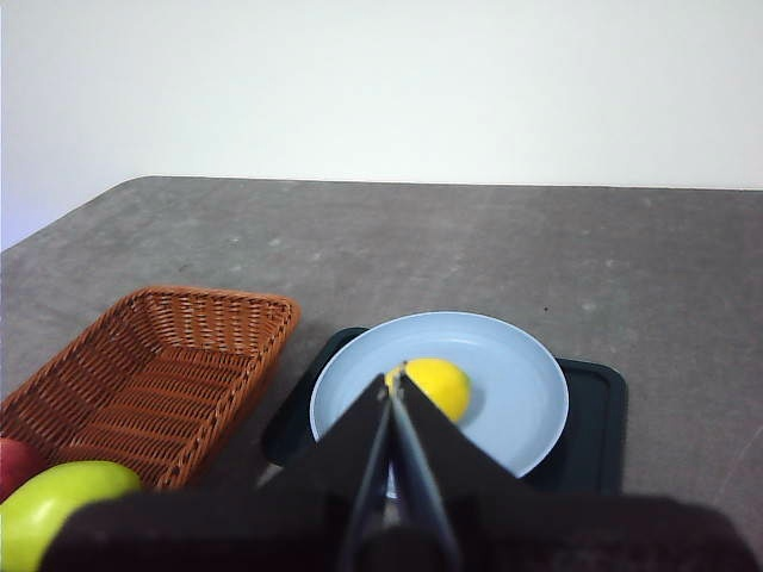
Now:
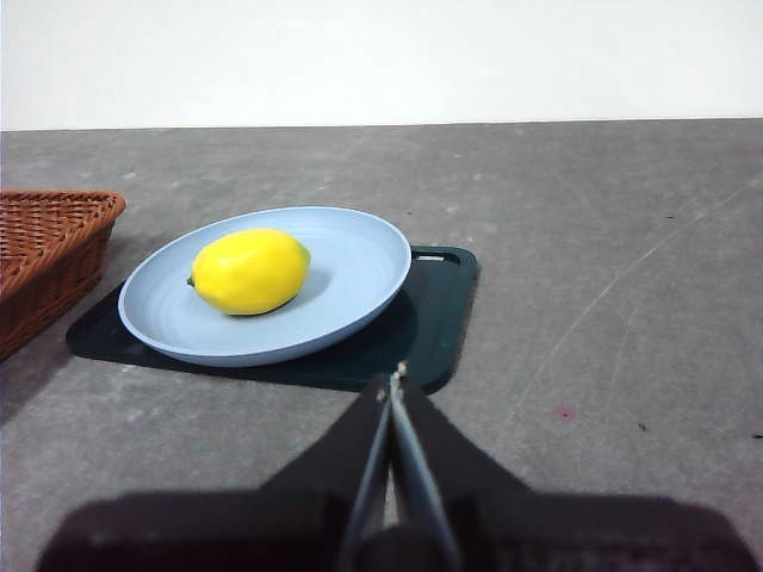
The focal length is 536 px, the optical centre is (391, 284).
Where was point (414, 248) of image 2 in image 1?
[561, 364]
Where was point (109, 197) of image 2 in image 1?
[286, 306]
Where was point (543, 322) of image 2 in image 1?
[698, 466]
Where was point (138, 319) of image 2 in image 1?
hidden
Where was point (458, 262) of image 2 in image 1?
[607, 385]
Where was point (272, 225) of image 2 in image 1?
[423, 330]
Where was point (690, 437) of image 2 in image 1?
out of view
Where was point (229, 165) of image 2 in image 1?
[362, 233]
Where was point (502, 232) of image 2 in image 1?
[644, 343]
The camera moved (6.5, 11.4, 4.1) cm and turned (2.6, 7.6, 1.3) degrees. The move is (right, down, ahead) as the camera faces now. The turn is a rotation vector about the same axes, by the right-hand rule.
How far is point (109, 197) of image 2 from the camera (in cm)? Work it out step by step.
Same point in image 1: (286, 306)
Lens distortion: small
With the camera's turn undone = (286, 306) rotated by (-2.6, -7.6, -1.3) degrees = (210, 335)
Disparity in y = 335 − 197 = 138 px
Pixels from centre = 335 − 284 = 51 px
Depth = (focal length × move down − pixels from centre × move ahead) / disparity = (536 × 11.4 − 51 × 4.1) / 138 = (6110.4 − 209.1) / 138 = 5901.3 / 138 = 42.8 cm
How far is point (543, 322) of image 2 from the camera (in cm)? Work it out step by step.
Same point in image 1: (698, 466)
Lens distortion: small
With the camera's turn undone = (698, 466) rotated by (-2.6, -7.6, -1.3) degrees = (618, 475)
Disparity in y = 475 − 322 = 153 px
Pixels from centre = 475 − 284 = 191 px
Depth = (focal length × move down − pixels from centre × move ahead) / disparity = (536 × 11.4 − 191 × 4.1) / 153 = (6110.4 − 783.1) / 153 = 5327.3 / 153 = 34.8 cm
